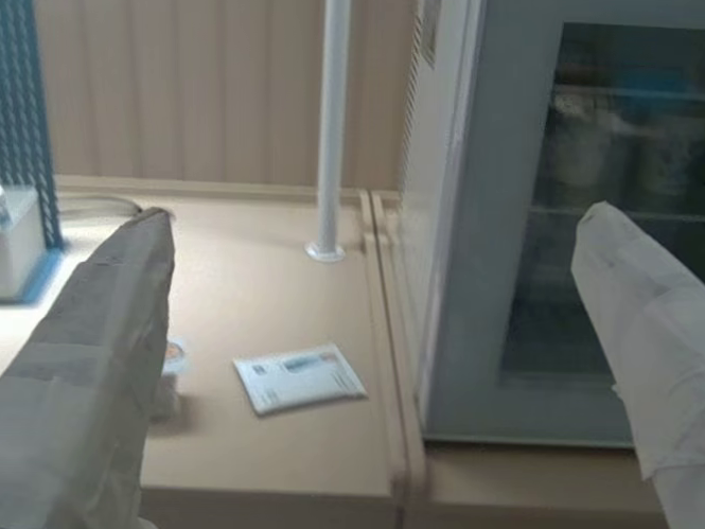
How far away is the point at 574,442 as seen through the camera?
686 mm

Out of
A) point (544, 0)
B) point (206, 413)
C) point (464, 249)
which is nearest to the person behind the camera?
point (544, 0)

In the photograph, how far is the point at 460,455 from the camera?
0.673 m

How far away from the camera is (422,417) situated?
67.0cm

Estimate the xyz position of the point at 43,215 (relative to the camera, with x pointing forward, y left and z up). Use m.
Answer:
(0.959, 0.438, 0.070)

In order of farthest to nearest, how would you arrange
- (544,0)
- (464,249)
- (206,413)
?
1. (206,413)
2. (464,249)
3. (544,0)

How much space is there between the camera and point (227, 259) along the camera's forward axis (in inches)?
39.87

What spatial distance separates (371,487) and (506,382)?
0.156 metres

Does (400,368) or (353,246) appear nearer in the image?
(400,368)

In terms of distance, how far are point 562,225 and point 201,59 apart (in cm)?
75.5

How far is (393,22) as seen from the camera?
1.109 meters

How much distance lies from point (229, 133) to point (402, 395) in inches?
25.72

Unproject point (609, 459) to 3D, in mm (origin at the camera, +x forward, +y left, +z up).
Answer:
(684, -250, -190)

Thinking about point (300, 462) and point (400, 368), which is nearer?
point (300, 462)

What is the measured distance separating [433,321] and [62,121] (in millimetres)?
837

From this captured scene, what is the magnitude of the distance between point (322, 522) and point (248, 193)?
0.704m

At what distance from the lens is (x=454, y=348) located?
0.625 metres

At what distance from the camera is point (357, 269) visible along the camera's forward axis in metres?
1.010

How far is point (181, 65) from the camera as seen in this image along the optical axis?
3.706 feet

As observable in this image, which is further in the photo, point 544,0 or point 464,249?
point 464,249

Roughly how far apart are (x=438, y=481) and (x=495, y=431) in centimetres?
7.7

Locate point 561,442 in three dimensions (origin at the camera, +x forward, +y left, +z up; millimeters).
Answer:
(686, -204, -175)

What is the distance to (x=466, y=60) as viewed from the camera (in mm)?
521
